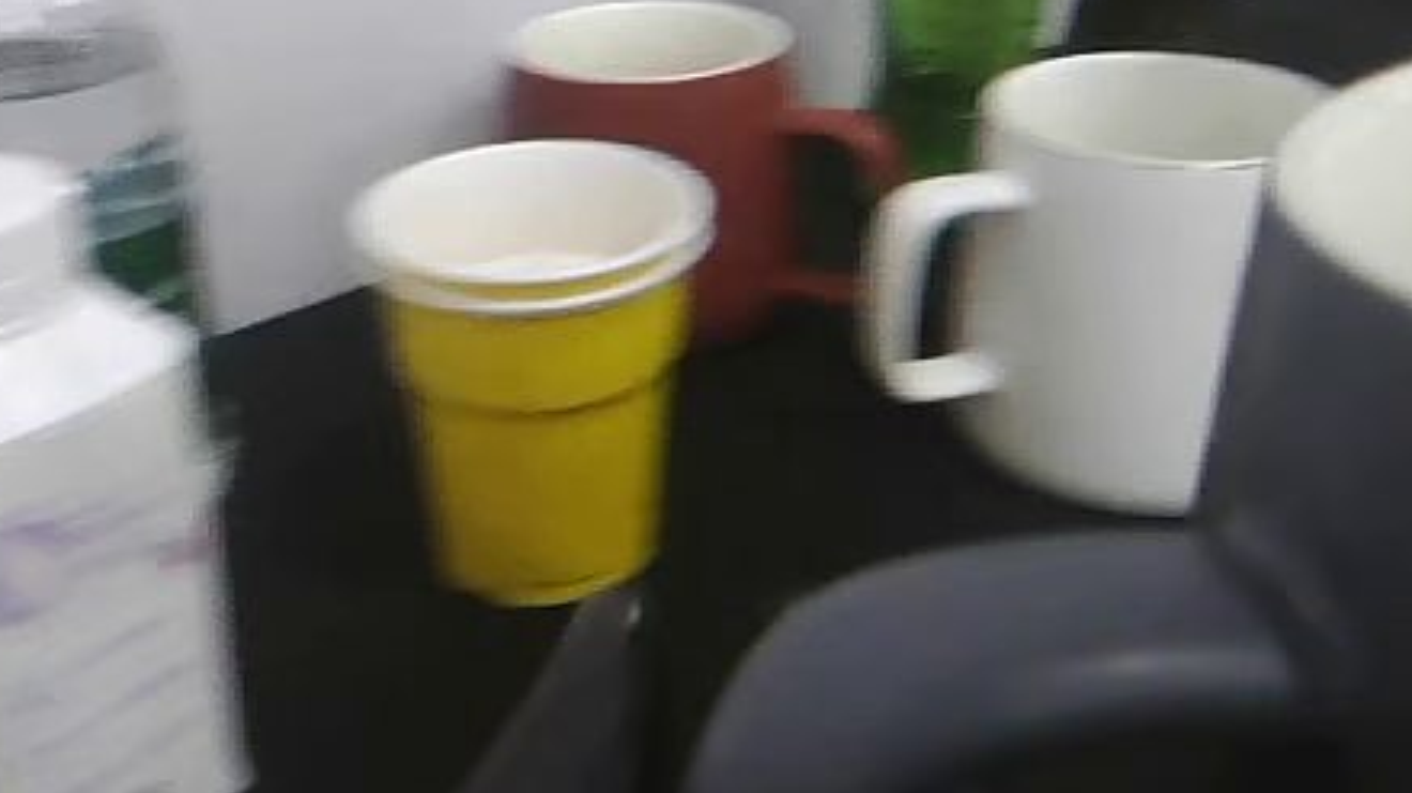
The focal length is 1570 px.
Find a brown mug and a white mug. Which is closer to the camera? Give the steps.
Brown mug: pixel (688, 81), depth ≈ 40.7 cm
White mug: pixel (1115, 194), depth ≈ 33.6 cm
Depths: 33.6 < 40.7
Closer to the camera: white mug
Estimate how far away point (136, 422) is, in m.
0.246
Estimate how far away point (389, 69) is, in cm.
47.7
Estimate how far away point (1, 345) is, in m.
0.236
